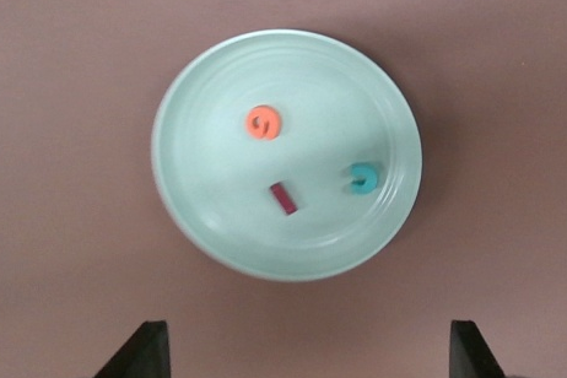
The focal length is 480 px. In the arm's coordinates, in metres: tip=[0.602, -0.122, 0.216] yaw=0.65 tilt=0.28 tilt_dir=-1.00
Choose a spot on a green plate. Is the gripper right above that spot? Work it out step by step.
Green plate: at (344, 112)
Going straight down, the gripper lands at: (332, 132)
Offset right in the image ≈ 0.009 m
Offset up in the image ≈ 0.017 m
Image right, in the arm's axes = (cos(yaw), sin(yaw)) = (cos(0.65), sin(0.65)) = (0.796, 0.605)
Image up, in the arm's axes = (-sin(yaw), cos(yaw)) = (-0.605, 0.796)
Move = offset right × image right + offset up × image up = 0.009 × (0.796, 0.605) + 0.017 × (-0.605, 0.796) = (-0.003, 0.019) m
New position = tip + move = (0.602, -0.122) + (-0.003, 0.019) = (0.599, -0.103) m
Length of the move = √((-0.003)² + 0.019²) = 0.019 m
Lined up (within 0.02 m)? 0.019 < 0.02, so yes
